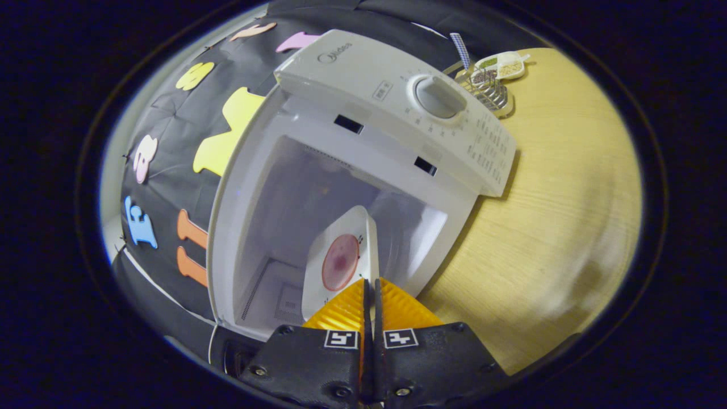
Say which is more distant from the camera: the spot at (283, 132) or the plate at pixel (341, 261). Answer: the plate at pixel (341, 261)
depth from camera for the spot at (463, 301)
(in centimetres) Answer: 14.9 cm
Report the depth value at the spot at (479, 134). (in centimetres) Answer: 12.4 cm
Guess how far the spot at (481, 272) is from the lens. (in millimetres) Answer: 149 mm
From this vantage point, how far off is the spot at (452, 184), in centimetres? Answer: 16.1 cm
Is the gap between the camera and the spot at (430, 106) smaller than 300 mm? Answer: yes
